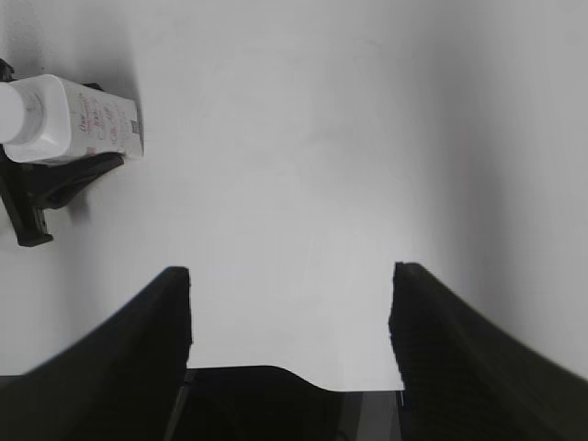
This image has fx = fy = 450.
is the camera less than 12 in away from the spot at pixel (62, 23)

No

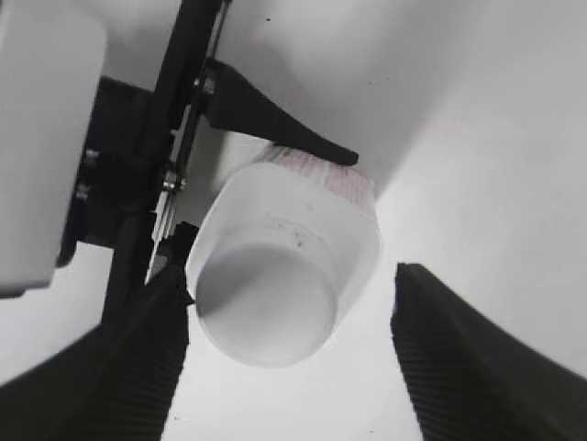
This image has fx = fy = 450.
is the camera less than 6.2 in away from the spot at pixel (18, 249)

Yes

